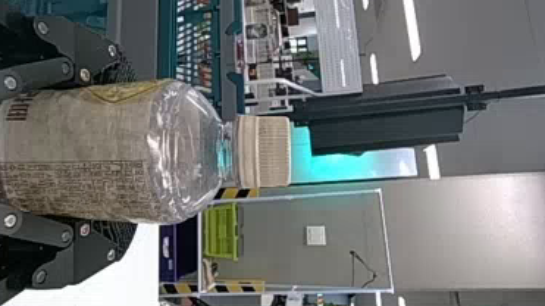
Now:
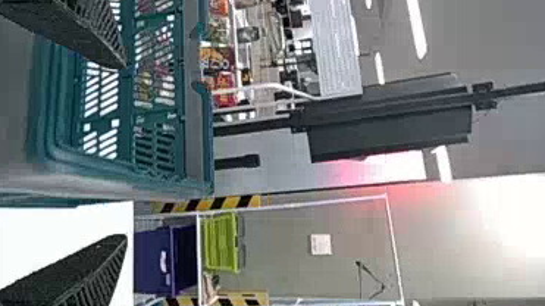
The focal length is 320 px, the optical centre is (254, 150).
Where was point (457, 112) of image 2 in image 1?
[450, 112]
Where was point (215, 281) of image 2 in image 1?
[213, 268]
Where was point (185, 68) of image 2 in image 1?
[221, 60]
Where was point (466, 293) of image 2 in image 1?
[451, 283]
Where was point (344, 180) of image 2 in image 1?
[340, 174]
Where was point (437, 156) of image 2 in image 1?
[426, 154]
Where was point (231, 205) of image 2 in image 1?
[230, 195]
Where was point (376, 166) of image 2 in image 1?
[370, 162]
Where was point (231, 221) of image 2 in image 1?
[231, 211]
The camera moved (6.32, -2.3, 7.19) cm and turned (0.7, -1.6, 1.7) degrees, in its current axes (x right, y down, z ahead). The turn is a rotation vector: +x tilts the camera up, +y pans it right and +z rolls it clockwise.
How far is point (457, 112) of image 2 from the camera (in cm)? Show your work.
Same point in image 1: (450, 112)
Lens distortion: small
Corrected for the turn = (450, 112) rotated by (-0.7, 1.6, -1.7) degrees = (461, 109)
Disparity in x = 461 - 457 = 4 px, too small to triangulate
Depth ≈ 137.0 cm
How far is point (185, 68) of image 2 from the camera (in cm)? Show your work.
Same point in image 1: (221, 60)
Lens distortion: small
Corrected for the turn = (221, 60) rotated by (-0.7, 1.6, -1.7) degrees = (228, 65)
Disparity in x = 228 - 185 = 43 px
Pixels from centre = 228 - 254 = -26 px
Depth = (focal length × move right - pixels from centre × move ahead) / disparity = (320 × 6.32 - (-26) × 7.19) / 43 = (2022.4 - (-186.94)) / 43 = 2209.34 / 43 = 51.4 cm
